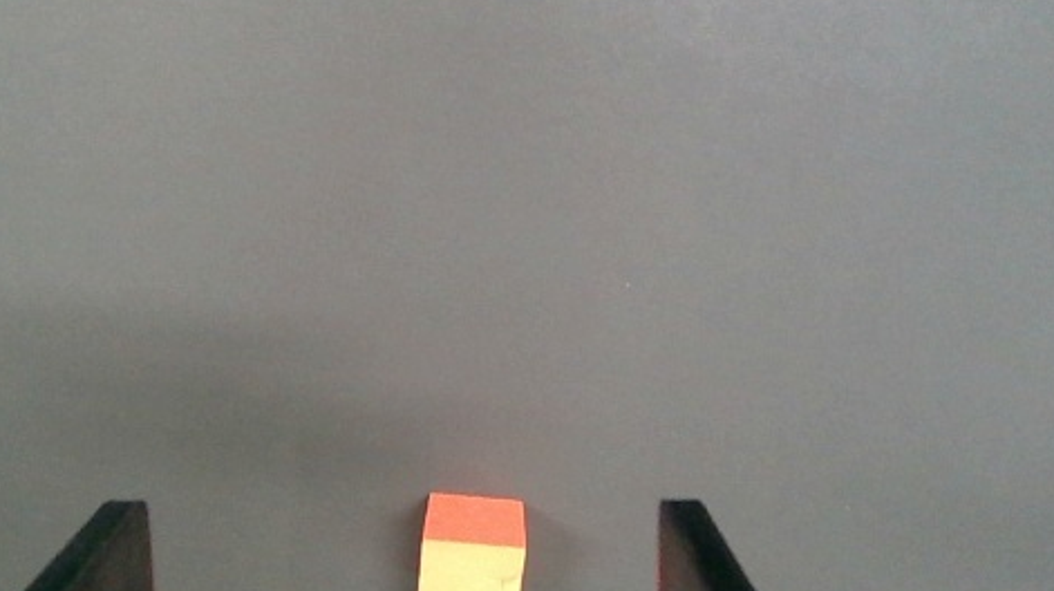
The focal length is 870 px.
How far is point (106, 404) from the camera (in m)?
0.562
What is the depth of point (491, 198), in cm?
52.9
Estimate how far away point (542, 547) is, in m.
0.558
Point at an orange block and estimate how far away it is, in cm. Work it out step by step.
Location: (475, 540)
Edge pixels: (422, 564), (522, 574)
Size in the image = √((522 − 422)² + (574 − 564)²) = 100 px
Actual size ≈ 5.8 cm
Depth = focal length × actual size / size in the image = 870 × 5.8 / 100 = 50.5 cm
